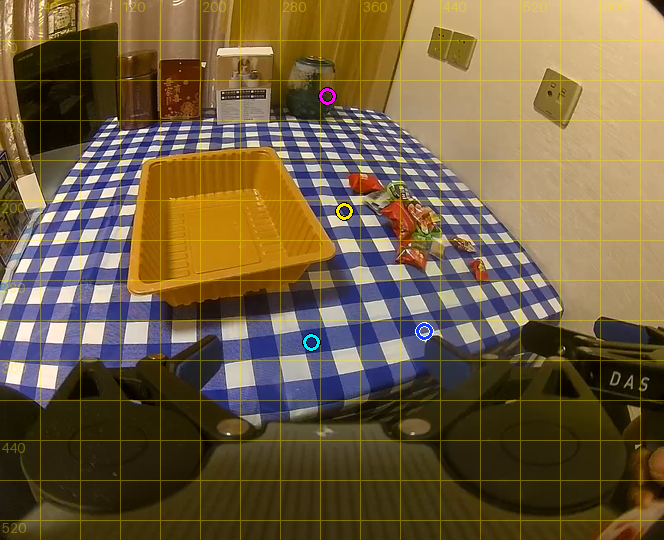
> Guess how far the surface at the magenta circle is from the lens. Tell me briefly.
The surface at the magenta circle sits about 744 mm away.
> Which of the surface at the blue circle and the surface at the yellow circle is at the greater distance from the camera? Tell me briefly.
That's the surface at the yellow circle.
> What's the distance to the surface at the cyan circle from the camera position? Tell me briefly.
Close to 318 mm.
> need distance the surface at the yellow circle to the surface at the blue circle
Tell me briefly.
I'd say 237 mm.
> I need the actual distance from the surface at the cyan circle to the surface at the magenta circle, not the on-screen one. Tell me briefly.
Estimated: 679 mm.
